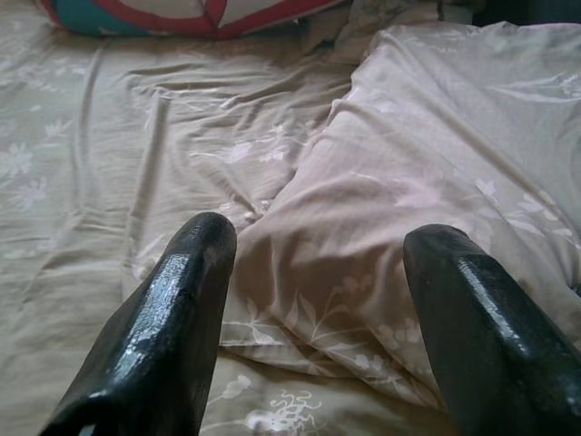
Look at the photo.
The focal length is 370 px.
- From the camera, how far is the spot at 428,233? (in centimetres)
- Depth: 9.4 cm.
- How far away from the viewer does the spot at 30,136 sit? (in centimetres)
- Around 59.7 cm.
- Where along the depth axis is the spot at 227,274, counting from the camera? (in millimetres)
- Approximately 98 mm.
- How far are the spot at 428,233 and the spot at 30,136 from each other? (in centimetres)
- roughly 70.4 cm
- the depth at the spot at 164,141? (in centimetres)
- 57.5 cm.
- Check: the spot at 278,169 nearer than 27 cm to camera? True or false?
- false
